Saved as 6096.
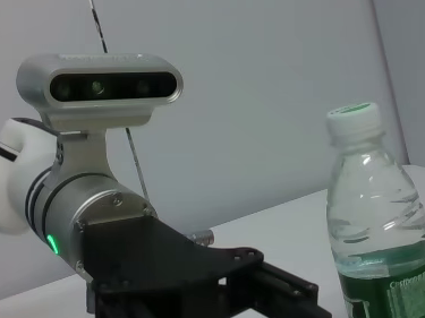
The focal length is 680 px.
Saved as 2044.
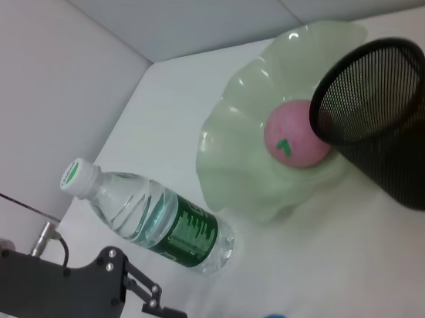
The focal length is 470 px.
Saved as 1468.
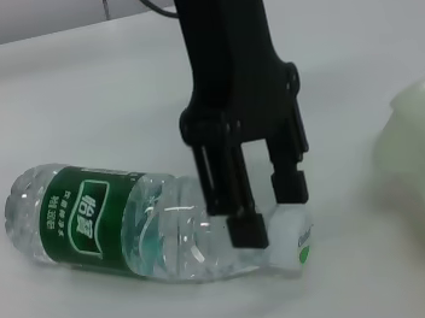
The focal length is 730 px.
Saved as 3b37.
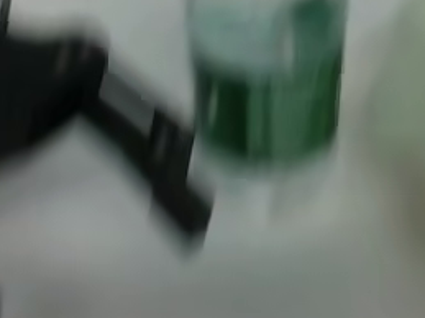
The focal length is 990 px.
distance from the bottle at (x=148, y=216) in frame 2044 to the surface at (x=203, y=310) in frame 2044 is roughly 0.12 meters
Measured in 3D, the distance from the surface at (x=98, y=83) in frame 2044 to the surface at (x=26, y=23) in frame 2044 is 0.16 meters.
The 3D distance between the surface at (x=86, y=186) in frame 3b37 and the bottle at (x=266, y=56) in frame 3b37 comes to 0.12 meters.
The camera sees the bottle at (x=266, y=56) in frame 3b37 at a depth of 0.34 meters.
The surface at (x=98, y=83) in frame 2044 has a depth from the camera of 0.89 meters.
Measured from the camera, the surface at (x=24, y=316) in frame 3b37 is 0.37 meters away.
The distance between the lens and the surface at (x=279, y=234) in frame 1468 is 0.39 meters.
